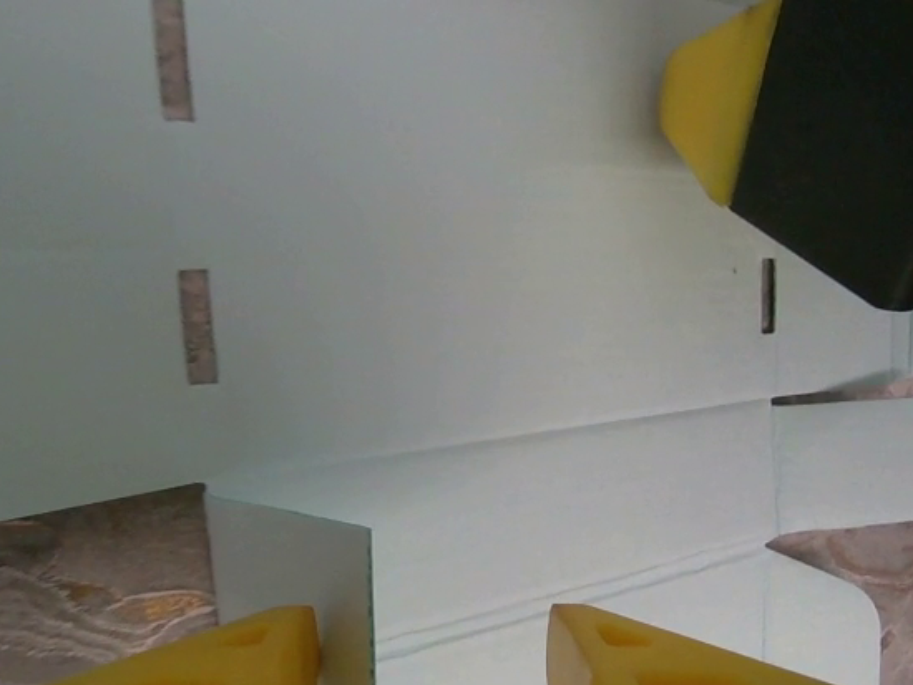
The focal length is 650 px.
| the flat paper box at x=513, y=332 height off gripper centerline, wrist view | Up 23 mm |
| approach-axis distance from the gripper tips to the flat paper box at x=513, y=332 | 67 mm |
| the flat paper box at x=513, y=332 left/right of gripper | Right |
